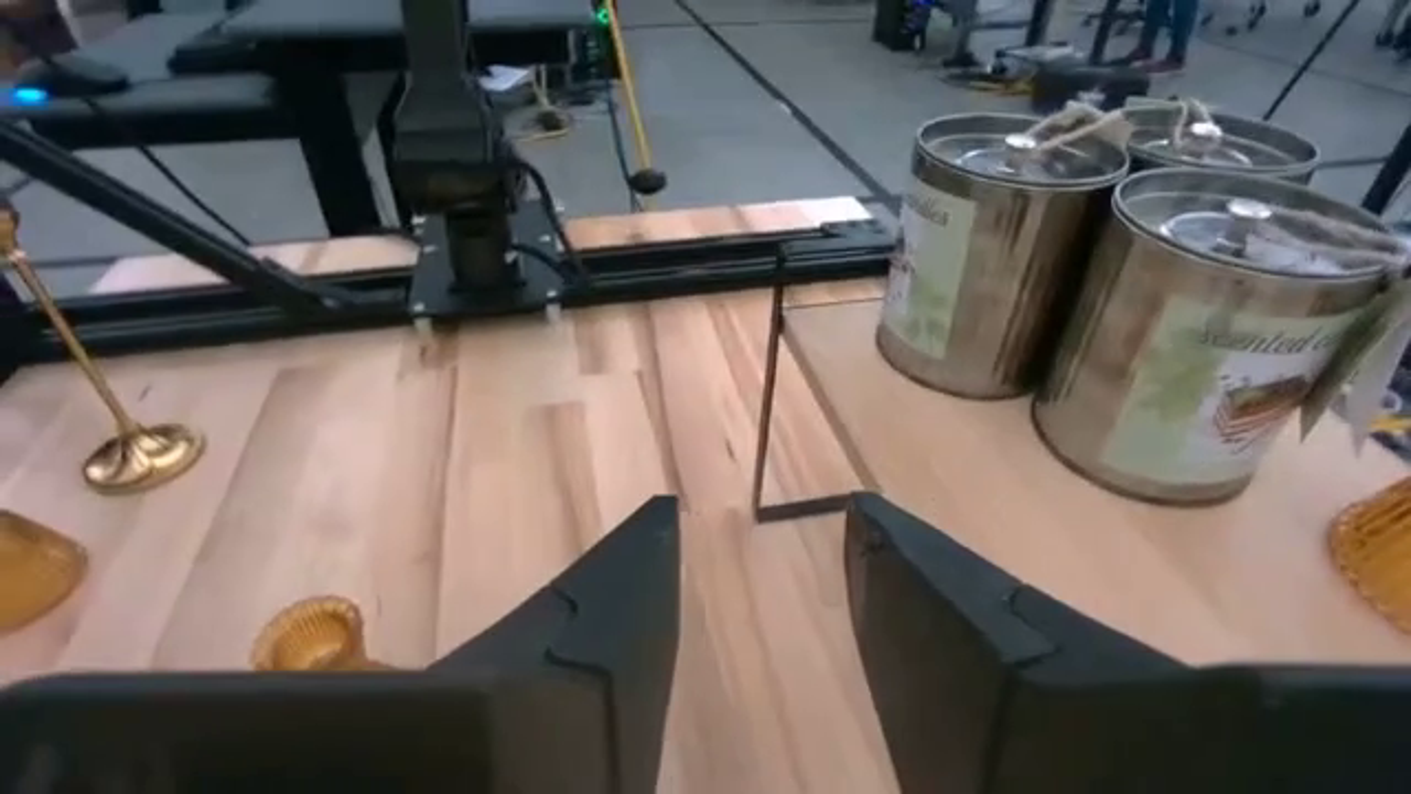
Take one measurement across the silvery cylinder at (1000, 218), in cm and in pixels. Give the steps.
Physical size ≈ 11.1 cm
Edge pixels: (947, 391), (1032, 117)
Size in pixels = √((1032 − 947)² + (391 − 117)²) = 287 px
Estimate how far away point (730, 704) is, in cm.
34.1
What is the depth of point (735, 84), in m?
4.218
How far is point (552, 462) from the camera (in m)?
0.473
